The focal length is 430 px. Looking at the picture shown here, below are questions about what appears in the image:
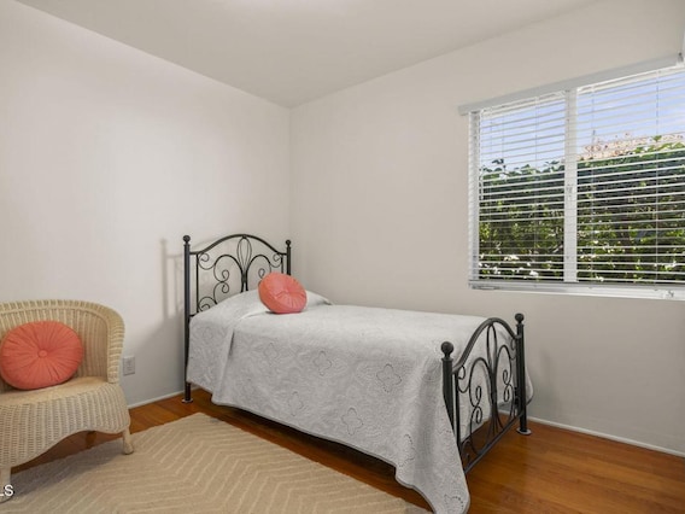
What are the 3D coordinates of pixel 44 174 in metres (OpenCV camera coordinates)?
(-1.76, -0.49, 2.56)

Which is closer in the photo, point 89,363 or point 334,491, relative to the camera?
point 334,491

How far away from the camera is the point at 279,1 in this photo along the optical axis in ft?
8.01

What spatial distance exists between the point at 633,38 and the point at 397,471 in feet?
8.28

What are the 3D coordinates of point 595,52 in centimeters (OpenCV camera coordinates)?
(144, -116, 243)

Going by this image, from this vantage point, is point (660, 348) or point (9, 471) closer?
point (9, 471)

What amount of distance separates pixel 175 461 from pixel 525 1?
310 centimetres

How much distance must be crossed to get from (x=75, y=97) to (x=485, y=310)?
2947mm

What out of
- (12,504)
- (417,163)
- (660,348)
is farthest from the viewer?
(417,163)

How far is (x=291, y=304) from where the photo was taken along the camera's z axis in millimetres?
2946

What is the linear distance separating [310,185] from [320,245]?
0.56 meters

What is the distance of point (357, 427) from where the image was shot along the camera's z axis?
2.07 m

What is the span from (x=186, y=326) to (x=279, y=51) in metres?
2.06

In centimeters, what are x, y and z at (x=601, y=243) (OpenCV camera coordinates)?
(148, -8, 246)

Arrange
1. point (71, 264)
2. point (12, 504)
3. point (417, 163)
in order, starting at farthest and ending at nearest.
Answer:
point (417, 163), point (71, 264), point (12, 504)

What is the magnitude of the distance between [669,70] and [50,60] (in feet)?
11.5

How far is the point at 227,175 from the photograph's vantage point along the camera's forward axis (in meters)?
3.56

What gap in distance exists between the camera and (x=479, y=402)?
2020 millimetres

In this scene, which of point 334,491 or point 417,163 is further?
point 417,163

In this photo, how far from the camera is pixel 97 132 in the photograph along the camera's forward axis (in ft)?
9.19

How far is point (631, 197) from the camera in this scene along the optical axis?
2355 millimetres

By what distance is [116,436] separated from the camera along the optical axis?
8.22ft

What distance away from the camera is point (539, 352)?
8.62 ft
